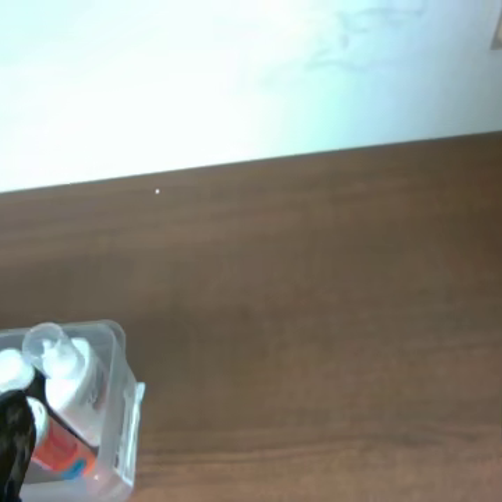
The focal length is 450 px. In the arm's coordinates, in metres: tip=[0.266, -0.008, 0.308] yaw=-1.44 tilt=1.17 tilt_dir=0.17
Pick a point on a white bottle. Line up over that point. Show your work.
White bottle: pixel (63, 356)
Spot straight below the gripper: below the picture
Error right in the picture ≈ -0.155 m
Error up in the picture ≈ 0.123 m
Picture right, in the arm's axes = (cos(yaw), sin(yaw)) = (cos(-1.44), sin(-1.44)) = (0.130, -0.991)
Picture up, in the arm's axes = (-sin(yaw), cos(yaw)) = (0.991, 0.130)
Move = error right · picture right + error up · picture up = -0.155 · (0.130, -0.991) + 0.123 · (0.991, 0.130) = (0.102, 0.170) m
Goal = tip + move = (0.266, -0.008) + (0.102, 0.170) = (0.368, 0.162) m
Distance to move = √(0.102² + 0.170²) = 0.198 m
Already lined up (within 0.02 m)? 0.198 ≥ 0.02, so no
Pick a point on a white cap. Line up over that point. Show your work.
White cap: pixel (10, 370)
Spot straight below the gripper: below the picture
Error right in the picture ≈ -0.204 m
Error up in the picture ≈ 0.122 m
Picture right, in the arm's axes = (cos(yaw), sin(yaw)) = (cos(-1.44), sin(-1.44)) = (0.130, -0.991)
Picture up, in the arm's axes = (-sin(yaw), cos(yaw)) = (0.991, 0.130)
Move = error right · picture right + error up · picture up = -0.204 · (0.130, -0.991) + 0.122 · (0.991, 0.130) = (0.094, 0.218) m
Goal = tip + move = (0.266, -0.008) + (0.094, 0.218) = (0.360, 0.210) m
Distance to move = √(0.094² + 0.218²) = 0.237 m
Already lined up (within 0.02 m)? 0.237 ≥ 0.02, so no
